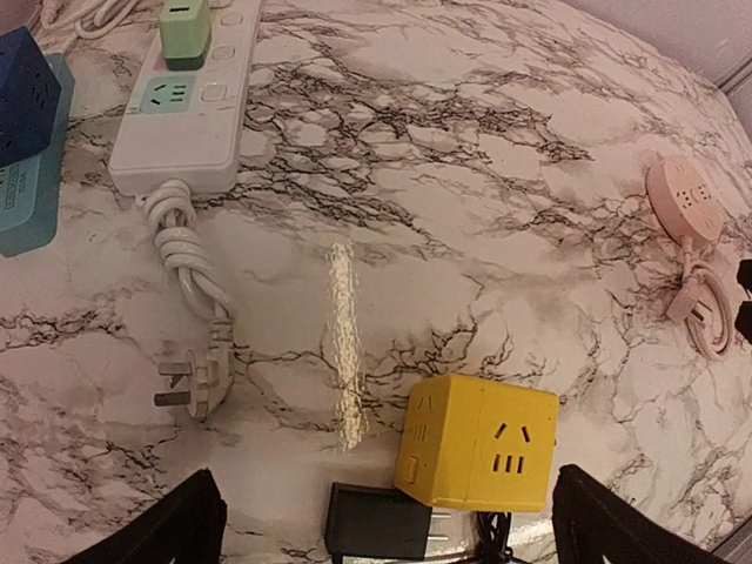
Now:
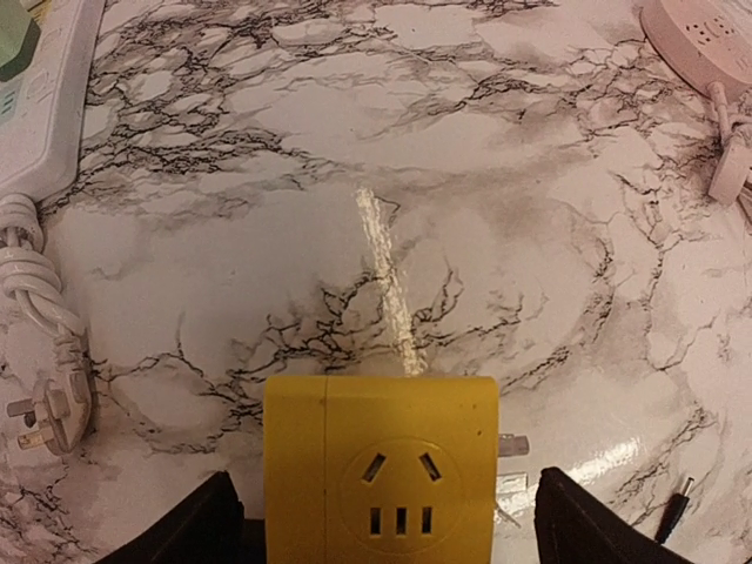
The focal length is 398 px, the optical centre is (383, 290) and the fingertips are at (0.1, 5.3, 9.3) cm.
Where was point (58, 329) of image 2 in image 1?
[214, 311]
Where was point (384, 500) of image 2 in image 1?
[502, 450]
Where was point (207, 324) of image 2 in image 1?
[347, 337]
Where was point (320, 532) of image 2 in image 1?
[469, 466]
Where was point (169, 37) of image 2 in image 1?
[322, 96]
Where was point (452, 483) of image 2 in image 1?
[534, 445]
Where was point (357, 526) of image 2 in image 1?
[487, 464]
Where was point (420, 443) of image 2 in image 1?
[523, 420]
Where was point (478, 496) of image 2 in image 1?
[545, 454]
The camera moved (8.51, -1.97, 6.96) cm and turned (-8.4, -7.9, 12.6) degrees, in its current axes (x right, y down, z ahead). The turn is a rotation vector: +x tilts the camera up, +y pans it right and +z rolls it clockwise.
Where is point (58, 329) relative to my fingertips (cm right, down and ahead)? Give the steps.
Match in image 1: (214, 311)
Lens distortion: too large to triangulate
Depth ≈ 13.6 cm
Right of the camera ≈ -14.5 cm
Down from the camera ≈ 1.8 cm
Offset = (right, down, depth) - fingertips = (-14.5, 1.8, 13.6) - (0.1, 5.3, 9.3) = (-14.6, -3.5, 4.3) cm
Between the fingers? no
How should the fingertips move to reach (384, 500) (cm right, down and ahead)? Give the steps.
Match in image 1: (502, 450)
Lens distortion: too large to triangulate
Depth ≈ 8.7 cm
Right of the camera ≈ 0.0 cm
Down from the camera ≈ 5.1 cm
Offset = (right, down, depth) - fingertips = (0.0, 5.1, 8.7) - (0.1, 5.3, 9.3) = (-0.1, -0.2, -0.6) cm
Between the fingers? yes
